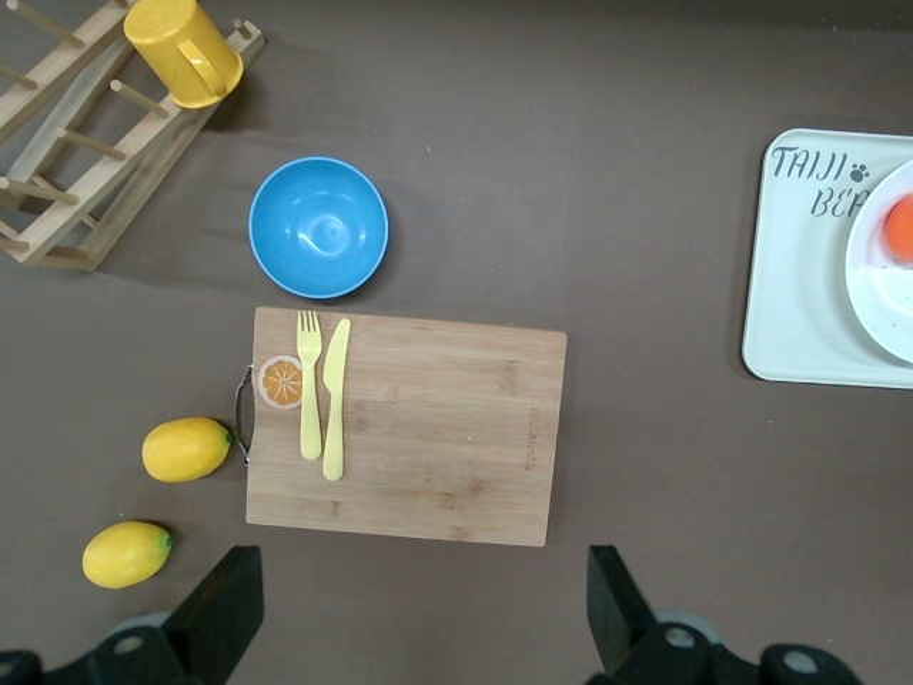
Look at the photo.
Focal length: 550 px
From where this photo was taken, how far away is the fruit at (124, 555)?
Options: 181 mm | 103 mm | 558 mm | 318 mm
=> 558 mm
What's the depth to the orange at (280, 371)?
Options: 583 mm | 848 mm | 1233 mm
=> 583 mm
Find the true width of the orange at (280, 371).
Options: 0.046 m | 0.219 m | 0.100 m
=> 0.046 m
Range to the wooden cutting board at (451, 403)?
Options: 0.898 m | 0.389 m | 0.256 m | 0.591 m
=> 0.591 m
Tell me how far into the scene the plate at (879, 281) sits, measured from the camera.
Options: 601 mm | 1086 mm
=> 601 mm
